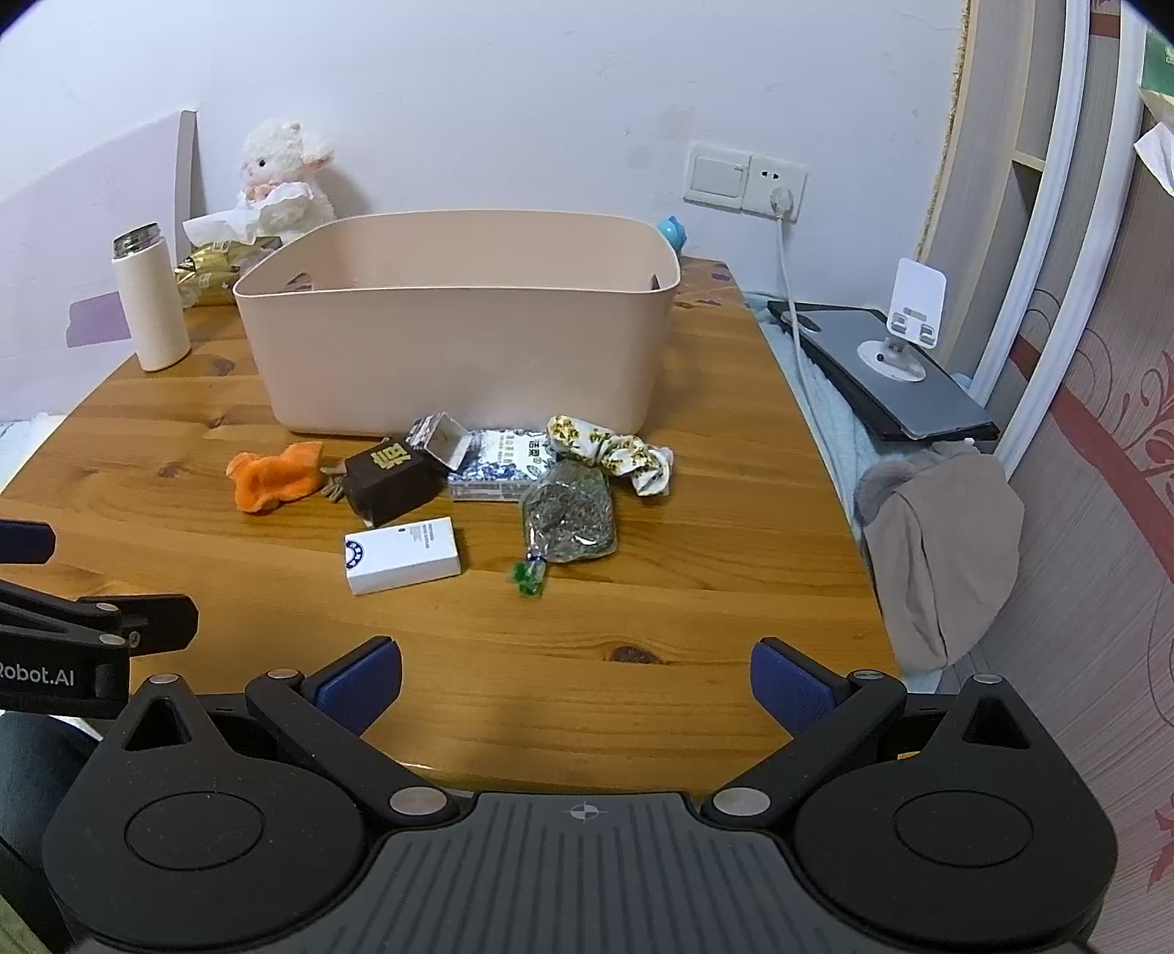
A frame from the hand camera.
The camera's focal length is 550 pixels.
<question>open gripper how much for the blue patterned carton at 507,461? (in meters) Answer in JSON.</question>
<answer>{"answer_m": 0.053}</answer>
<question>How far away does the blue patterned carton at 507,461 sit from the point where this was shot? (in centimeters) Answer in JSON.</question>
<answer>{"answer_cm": 32.7}</answer>
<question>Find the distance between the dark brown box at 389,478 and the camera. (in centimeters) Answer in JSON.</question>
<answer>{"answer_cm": 29.8}</answer>
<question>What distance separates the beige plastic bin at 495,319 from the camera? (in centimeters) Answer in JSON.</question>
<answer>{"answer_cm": 29.2}</answer>
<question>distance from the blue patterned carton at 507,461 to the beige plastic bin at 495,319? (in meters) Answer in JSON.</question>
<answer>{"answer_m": 0.085}</answer>
